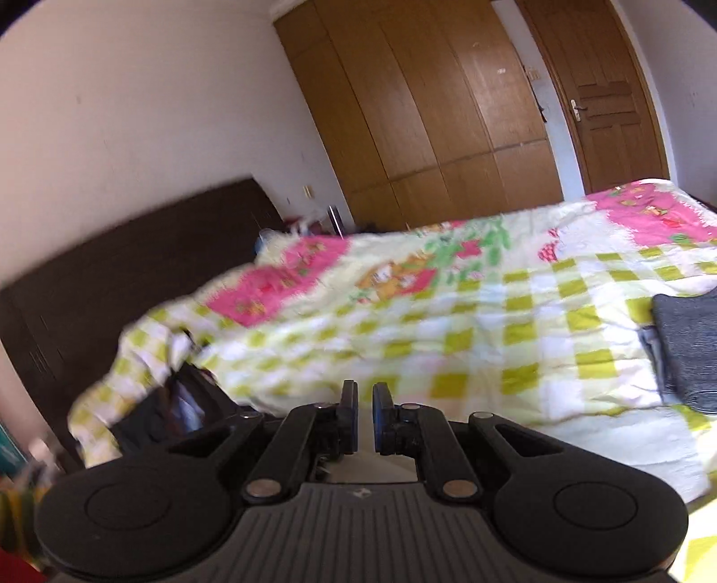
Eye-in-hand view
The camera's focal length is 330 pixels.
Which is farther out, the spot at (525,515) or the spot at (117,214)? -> the spot at (117,214)
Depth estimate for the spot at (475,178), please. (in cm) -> about 217 cm
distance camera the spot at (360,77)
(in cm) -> about 210 cm
